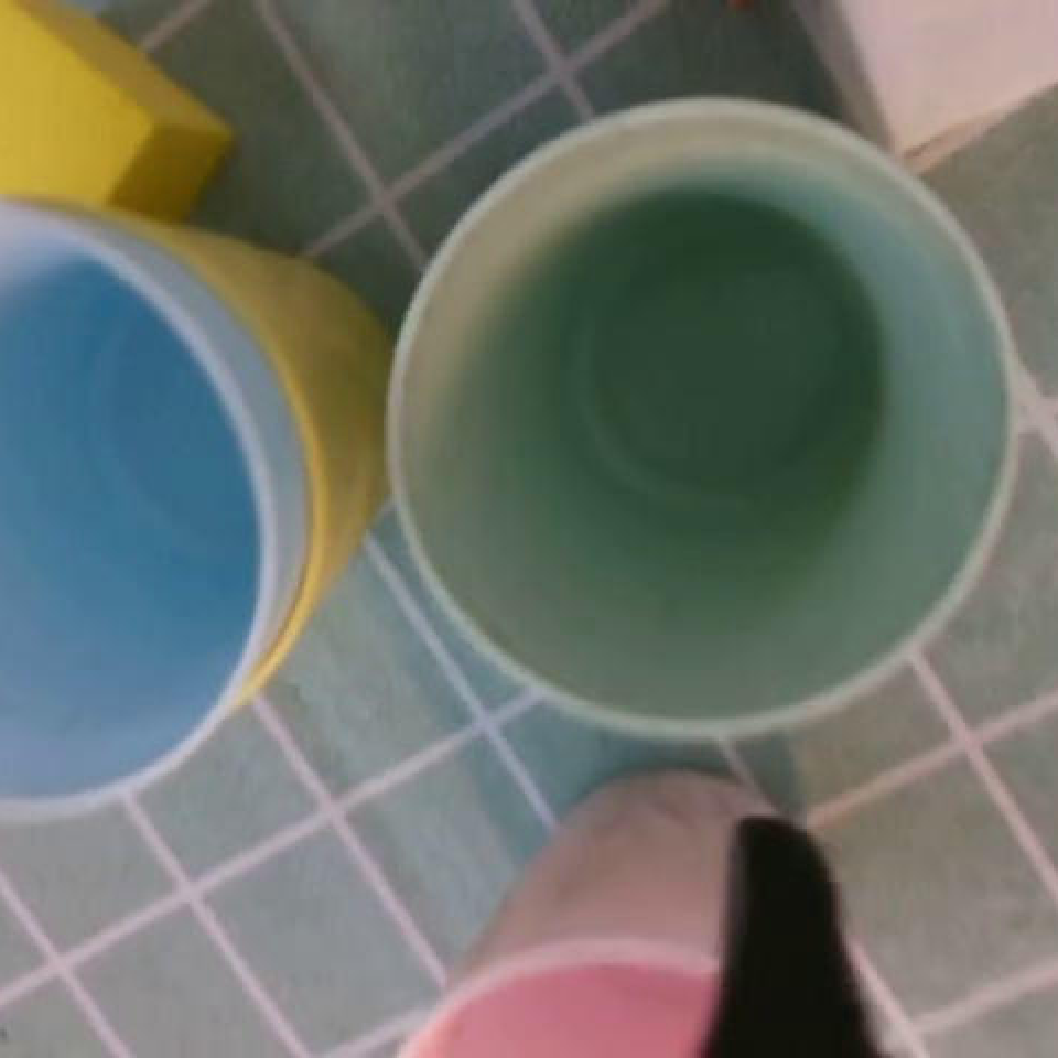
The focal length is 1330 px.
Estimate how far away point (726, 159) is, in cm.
19.4
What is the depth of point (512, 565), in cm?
20.0
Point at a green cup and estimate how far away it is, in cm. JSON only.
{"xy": [704, 417], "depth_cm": 25.4}
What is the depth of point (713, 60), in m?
0.25
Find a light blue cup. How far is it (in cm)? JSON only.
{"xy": [62, 463], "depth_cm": 23.8}
